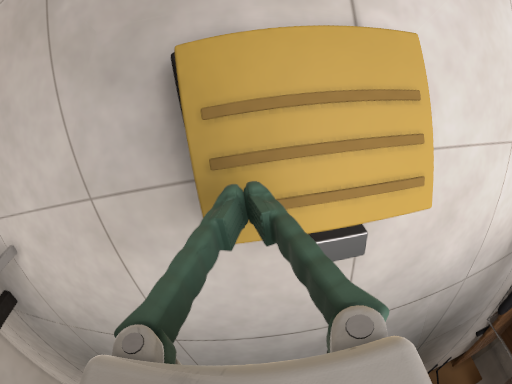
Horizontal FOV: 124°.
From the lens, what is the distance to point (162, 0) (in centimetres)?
24.0

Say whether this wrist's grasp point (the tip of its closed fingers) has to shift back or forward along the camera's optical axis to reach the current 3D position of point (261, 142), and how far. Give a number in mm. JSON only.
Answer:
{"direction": "forward", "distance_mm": 47}

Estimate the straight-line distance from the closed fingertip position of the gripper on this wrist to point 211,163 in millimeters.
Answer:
69

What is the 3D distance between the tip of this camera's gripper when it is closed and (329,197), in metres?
0.10

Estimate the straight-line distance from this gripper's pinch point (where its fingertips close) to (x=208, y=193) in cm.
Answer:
7.2

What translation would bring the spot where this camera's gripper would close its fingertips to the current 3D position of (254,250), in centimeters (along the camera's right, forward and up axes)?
(0.5, 25.9, -10.3)

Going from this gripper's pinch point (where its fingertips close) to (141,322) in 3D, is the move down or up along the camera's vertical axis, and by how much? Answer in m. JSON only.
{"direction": "down", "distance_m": 0.044}

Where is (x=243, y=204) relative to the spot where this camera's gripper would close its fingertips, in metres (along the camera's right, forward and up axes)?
(-0.001, -0.012, -0.002)

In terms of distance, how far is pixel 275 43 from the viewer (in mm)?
198

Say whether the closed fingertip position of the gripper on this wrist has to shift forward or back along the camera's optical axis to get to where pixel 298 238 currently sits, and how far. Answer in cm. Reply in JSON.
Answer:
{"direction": "back", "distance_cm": 6.5}

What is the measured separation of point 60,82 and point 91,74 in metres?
0.07

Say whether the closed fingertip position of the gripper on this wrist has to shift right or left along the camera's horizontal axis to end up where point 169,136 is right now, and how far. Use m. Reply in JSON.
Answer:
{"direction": "left", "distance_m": 0.123}

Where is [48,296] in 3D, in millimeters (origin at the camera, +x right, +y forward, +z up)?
(-713, 531, -359)

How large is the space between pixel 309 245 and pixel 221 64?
18.6 cm

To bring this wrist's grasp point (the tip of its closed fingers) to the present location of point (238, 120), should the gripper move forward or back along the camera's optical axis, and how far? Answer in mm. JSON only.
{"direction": "forward", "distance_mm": 41}

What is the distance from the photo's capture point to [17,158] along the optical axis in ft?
1.06

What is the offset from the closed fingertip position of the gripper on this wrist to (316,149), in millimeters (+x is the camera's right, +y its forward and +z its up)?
(66, 44, 48)

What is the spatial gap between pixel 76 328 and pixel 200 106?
968 mm

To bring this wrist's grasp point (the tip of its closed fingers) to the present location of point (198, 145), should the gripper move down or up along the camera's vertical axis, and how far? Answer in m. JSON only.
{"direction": "up", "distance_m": 0.053}

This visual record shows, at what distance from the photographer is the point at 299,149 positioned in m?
0.22
